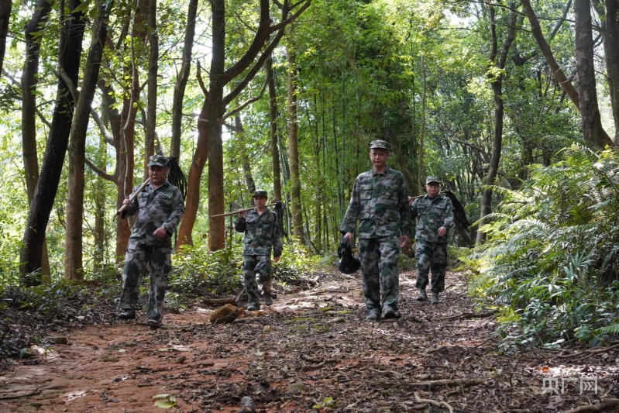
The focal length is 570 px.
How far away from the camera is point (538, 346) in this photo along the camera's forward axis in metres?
4.57

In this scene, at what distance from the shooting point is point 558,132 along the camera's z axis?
21547 millimetres

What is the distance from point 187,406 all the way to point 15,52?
1841 centimetres

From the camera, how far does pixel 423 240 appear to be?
9773 mm

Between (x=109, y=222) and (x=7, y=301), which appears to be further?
(x=109, y=222)

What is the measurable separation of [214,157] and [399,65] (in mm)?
10847

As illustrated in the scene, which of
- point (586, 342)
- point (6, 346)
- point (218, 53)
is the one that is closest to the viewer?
point (586, 342)

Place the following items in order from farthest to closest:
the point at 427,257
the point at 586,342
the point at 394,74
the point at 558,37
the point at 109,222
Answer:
the point at 109,222 → the point at 558,37 → the point at 394,74 → the point at 427,257 → the point at 586,342

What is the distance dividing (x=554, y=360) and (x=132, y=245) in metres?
5.44

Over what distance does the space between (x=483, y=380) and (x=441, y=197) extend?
6.49m

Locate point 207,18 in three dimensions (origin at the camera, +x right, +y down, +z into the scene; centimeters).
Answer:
(-335, -617, 1883)

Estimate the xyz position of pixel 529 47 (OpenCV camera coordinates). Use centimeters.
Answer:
(824, -595, 2152)

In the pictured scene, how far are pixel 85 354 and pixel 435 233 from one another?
5.96m

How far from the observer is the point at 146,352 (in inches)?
227

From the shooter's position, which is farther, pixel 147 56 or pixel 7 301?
pixel 147 56

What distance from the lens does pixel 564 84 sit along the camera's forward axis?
41.1 ft

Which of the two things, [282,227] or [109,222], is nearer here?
[282,227]

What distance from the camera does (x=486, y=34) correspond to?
2067cm

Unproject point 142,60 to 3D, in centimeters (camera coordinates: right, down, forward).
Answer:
(-349, -306, 1198)

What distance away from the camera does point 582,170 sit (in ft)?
24.1

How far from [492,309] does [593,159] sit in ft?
8.40

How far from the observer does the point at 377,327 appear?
657 centimetres

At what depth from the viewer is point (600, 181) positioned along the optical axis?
6.36m
